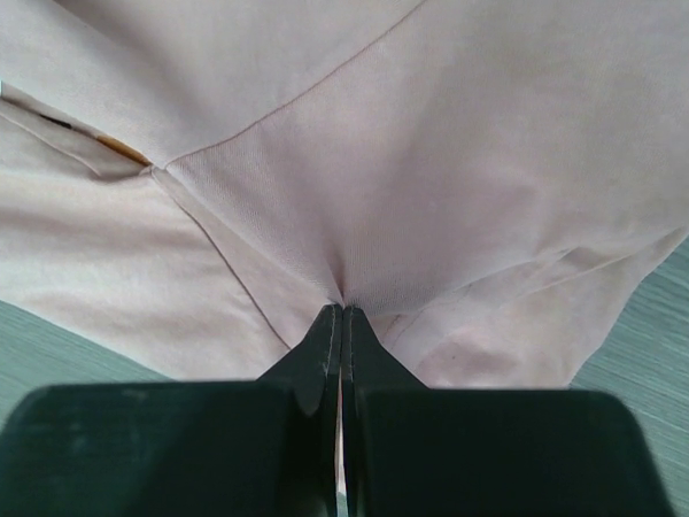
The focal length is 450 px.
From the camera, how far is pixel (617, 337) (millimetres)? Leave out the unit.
205
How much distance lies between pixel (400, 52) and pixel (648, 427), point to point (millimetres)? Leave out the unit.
214
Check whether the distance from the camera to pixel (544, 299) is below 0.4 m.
Yes.
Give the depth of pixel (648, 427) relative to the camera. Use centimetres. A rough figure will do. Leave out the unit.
22
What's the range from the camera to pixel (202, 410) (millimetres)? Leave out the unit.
34
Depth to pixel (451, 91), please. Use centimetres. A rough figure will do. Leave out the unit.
16
